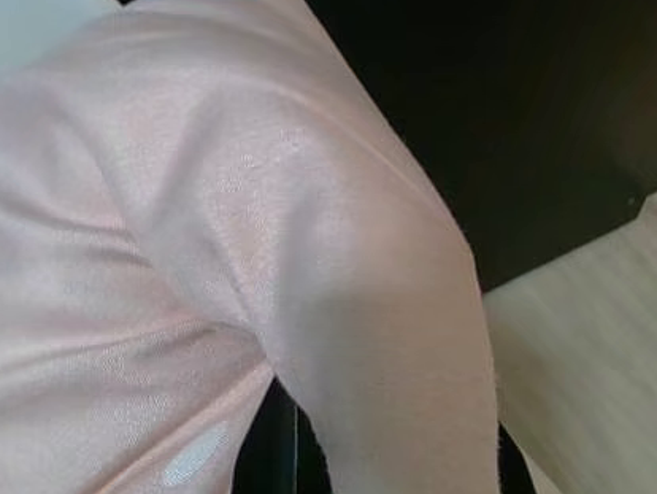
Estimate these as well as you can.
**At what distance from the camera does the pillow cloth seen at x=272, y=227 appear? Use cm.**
Approx. 8.3 centimeters.

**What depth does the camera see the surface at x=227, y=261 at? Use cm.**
Approx. 9.2 centimeters.

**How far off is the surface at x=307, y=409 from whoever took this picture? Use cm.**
Approx. 7.3 centimeters.

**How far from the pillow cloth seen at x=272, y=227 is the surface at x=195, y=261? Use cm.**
Approx. 2.4 centimeters.

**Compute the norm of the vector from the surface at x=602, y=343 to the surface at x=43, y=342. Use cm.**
Approx. 87.3 centimeters.

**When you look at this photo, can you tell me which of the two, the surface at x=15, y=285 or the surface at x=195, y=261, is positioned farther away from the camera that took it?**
The surface at x=15, y=285.

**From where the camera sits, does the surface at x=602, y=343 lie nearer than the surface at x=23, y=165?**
No.

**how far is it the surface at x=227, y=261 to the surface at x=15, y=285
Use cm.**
Approx. 6.8 centimeters.

